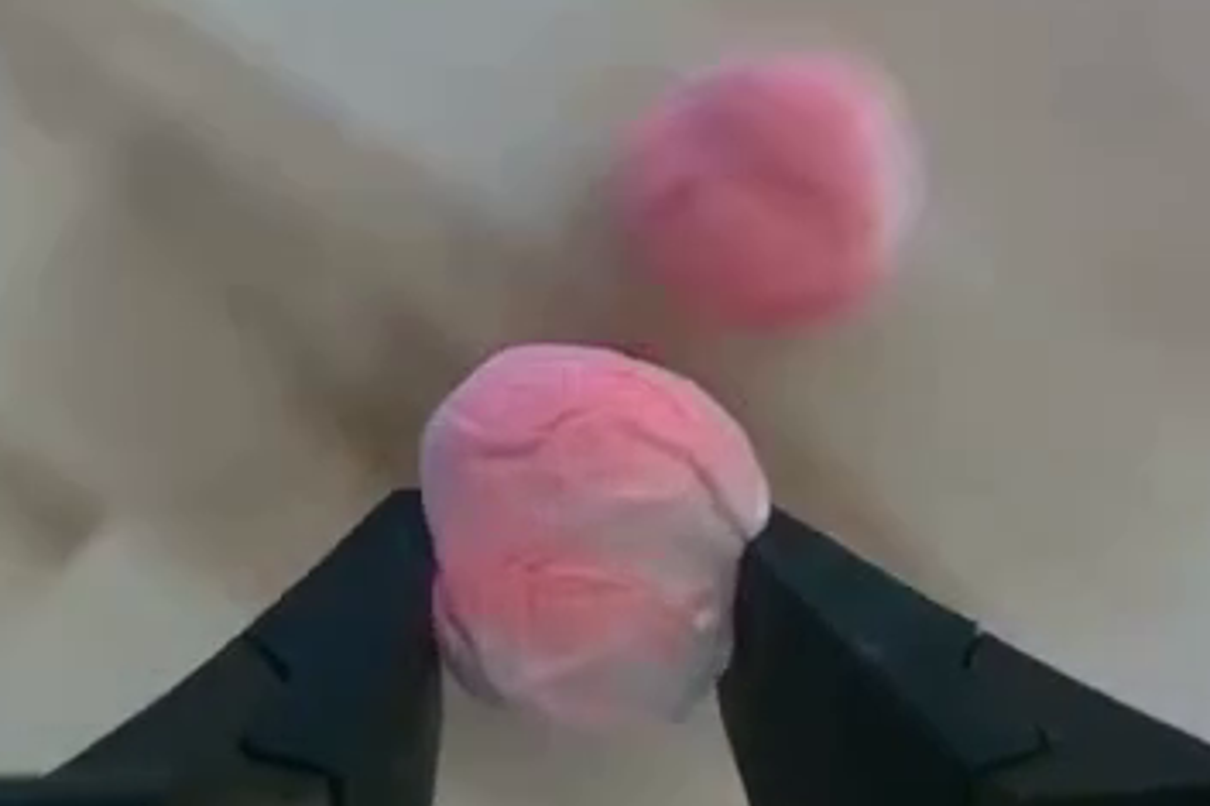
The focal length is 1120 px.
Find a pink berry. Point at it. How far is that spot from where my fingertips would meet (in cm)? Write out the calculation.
Where the fingertips would meet: pixel (608, 541), depth ~ 10.9 cm
Pink berry: pixel (587, 536), depth ~ 9.8 cm
Forward = object depth - fingertip depth = 9.8 - 10.9 = -1.1 cm
Right of the fingertips ~ -0.3 cm
Down from the fingertips ~ -0.2 cm
Distance = sqrt(forward**2 + right**2 + down**2) = sqrt((-1.1)**2 + (-0.3)**2 + (-0.2)**2) = 1.2 cm
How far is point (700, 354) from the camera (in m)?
0.123
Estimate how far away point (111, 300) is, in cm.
13.0
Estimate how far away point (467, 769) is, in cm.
13.4
